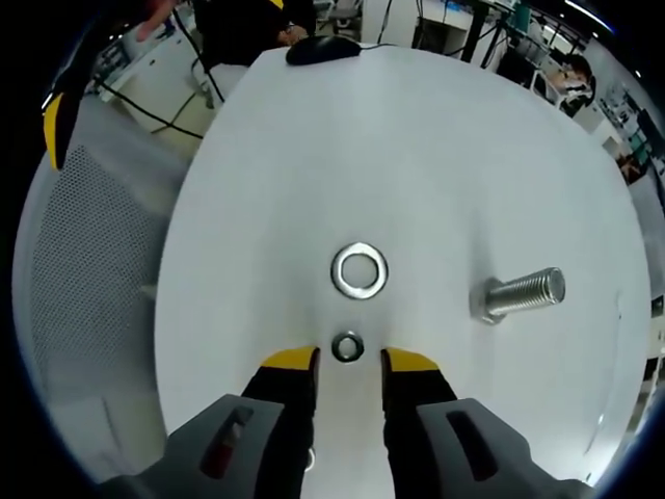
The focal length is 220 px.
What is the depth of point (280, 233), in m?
0.14
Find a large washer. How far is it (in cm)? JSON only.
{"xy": [361, 271], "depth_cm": 13.5}
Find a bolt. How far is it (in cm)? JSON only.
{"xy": [519, 293], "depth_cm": 8.6}
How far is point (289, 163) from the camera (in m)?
0.16
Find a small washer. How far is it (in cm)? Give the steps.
Position in the image: (347, 346)
Edge pixels: (331, 346), (364, 346)
Size in the image = 364 - 331 = 33 px
Physical size: about 1.9 cm
Distance = focal length * physical size / size in the image = 220 * 1.9 / 33 = 12.7 cm
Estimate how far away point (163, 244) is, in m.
0.15
